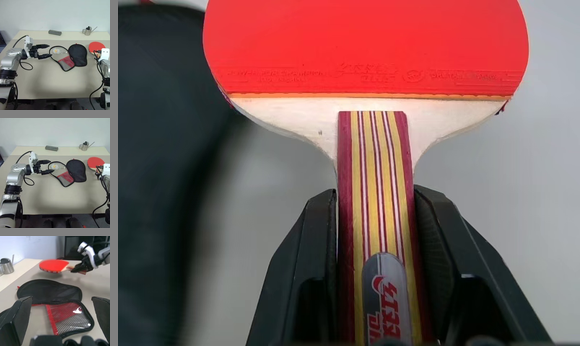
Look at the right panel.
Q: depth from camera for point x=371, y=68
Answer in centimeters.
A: That's 11.7 centimetres.
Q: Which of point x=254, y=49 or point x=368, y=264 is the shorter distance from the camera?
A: Point x=368, y=264 is closer to the camera.
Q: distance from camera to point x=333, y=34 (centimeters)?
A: 11.9 centimetres or so.
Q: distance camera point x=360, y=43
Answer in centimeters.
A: Roughly 11.9 centimetres from the viewpoint.
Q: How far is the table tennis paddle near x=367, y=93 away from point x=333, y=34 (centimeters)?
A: I'd say 3.0 centimetres.
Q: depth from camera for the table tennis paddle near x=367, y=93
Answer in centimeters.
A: Close to 11.3 centimetres.
